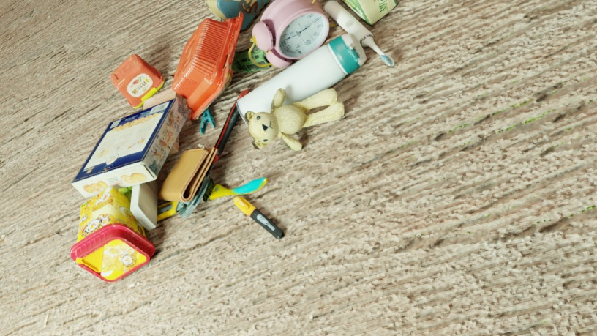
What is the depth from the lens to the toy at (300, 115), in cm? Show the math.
Edge pixels: (254, 146), (334, 89)
Actual size parallel to the image plane ≈ 15.6 cm
Size in the image = √((334 - 254)² + (146 - 89)²) = 98 px
Focal length ≈ 670 px
Distance from the camera = focal length · actual size / size in the image = 670 · 15.6 / 98 = 106.7 cm
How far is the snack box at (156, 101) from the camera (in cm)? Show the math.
Edge pixels: (144, 100), (177, 152)
Actual size parallel to the image plane ≈ 11.9 cm
Size in the image = √((177 - 144)² + (152 - 100)²) = 62 px
Distance from the camera = focal length · actual size / size in the image = 670 · 11.9 / 62 = 128.6 cm
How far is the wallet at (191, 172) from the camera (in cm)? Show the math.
Edge pixels: (202, 148), (171, 201)
Actual size parallel to the image plane ≈ 10.6 cm
Size in the image = √((202 - 171)² + (201 - 148)²) = 61 px
Distance from the camera = focal length · actual size / size in the image = 670 · 10.6 / 61 = 116.4 cm
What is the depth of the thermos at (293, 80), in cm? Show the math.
Edge pixels: (244, 117), (360, 43)
Actual size parallel to the image plane ≈ 23.0 cm
Size in the image = √((360 - 244)² + (117 - 43)²) = 138 px
Distance from the camera = focal length · actual size / size in the image = 670 · 23.0 / 138 = 111.7 cm
